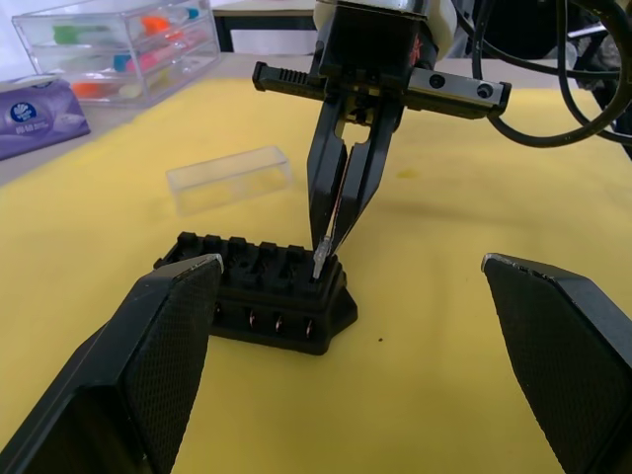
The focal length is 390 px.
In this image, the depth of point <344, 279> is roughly 20.0 centimeters.
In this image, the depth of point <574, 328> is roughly 6.7 centimeters.
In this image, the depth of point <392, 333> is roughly 18.7 centimeters.
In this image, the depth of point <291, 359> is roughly 18.1 centimeters.
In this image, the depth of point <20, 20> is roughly 51.8 centimeters.
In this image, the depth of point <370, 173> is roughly 17.4 centimeters.
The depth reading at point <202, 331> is 8.6 centimeters.
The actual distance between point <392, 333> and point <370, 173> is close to 7.8 centimeters.
